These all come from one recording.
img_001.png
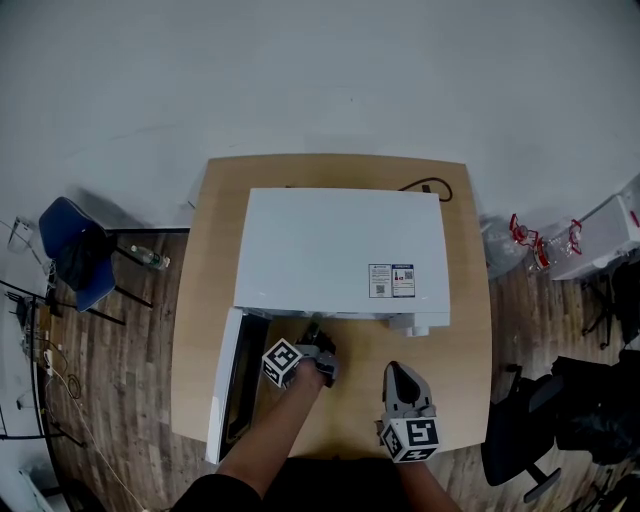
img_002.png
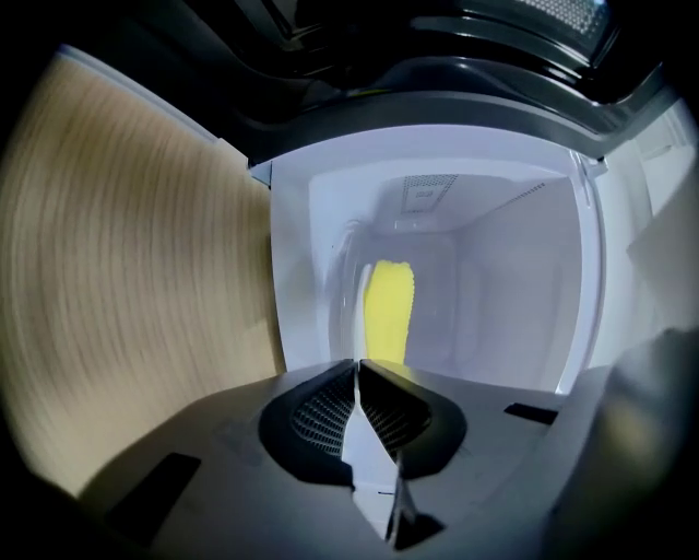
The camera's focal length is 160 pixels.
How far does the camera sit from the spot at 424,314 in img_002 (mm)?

307 mm.

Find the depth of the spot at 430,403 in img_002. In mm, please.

53 mm.

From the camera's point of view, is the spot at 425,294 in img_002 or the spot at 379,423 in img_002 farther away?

The spot at 425,294 in img_002.

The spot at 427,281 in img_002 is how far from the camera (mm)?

298 mm.

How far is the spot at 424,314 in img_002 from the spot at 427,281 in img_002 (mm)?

66 mm.

